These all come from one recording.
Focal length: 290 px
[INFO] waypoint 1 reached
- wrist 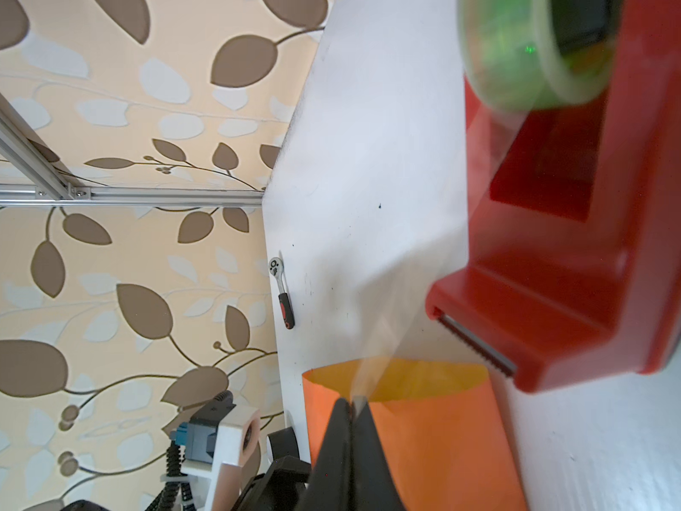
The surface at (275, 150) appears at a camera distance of 0.628 m.
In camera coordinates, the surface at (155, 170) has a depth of 0.642 m.
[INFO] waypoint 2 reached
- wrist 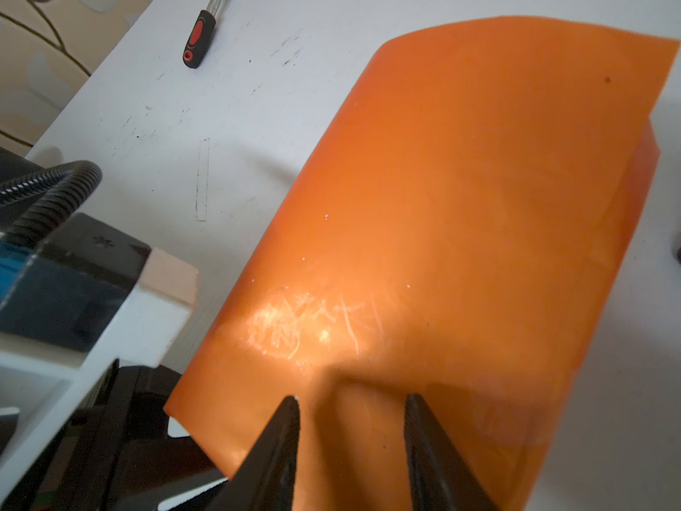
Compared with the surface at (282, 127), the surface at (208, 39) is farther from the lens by 0.072 m.
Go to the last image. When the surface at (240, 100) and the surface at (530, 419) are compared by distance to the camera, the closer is the surface at (530, 419).
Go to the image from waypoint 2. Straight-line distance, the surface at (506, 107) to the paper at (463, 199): 0.039 m.
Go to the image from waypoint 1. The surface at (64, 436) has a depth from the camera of 0.597 m.
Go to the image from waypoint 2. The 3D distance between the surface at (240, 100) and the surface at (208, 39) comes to 0.109 m.
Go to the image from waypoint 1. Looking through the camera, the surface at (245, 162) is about 0.663 m away.
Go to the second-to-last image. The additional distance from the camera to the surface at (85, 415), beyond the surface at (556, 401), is 0.484 m.
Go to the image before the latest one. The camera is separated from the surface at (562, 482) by 0.131 m.
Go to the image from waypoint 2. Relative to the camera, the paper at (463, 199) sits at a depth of 0.104 m.
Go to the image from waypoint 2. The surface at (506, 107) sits 0.107 m from the camera.
